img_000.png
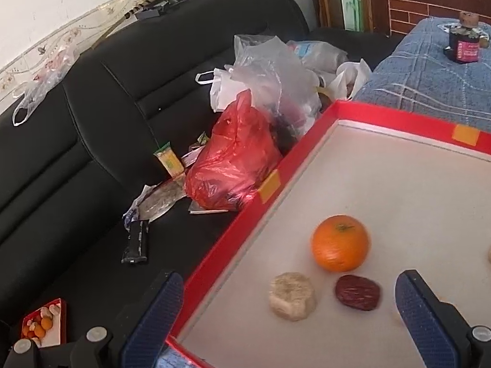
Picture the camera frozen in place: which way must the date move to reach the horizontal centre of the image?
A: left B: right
A
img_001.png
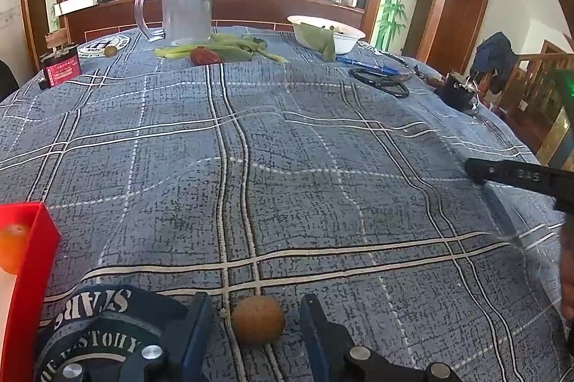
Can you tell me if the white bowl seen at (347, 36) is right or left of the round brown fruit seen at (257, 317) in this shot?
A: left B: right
B
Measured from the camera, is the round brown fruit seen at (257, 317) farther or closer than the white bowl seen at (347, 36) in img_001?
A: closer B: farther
A
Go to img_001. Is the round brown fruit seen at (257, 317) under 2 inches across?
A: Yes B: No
A
